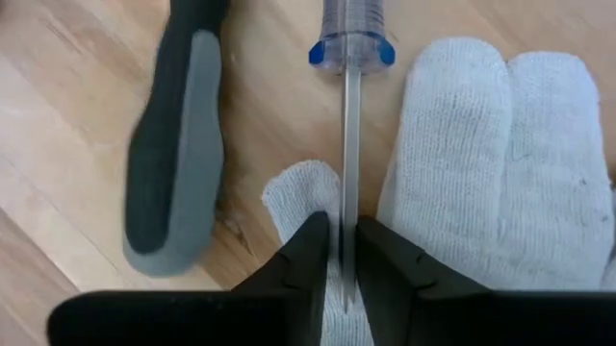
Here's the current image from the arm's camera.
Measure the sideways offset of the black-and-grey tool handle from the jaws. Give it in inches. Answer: Left by 2.0 inches.
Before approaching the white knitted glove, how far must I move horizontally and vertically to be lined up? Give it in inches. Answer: Right by 1.6 inches; up by 1.1 inches.
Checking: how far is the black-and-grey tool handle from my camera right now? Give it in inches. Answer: ~3.6 inches.
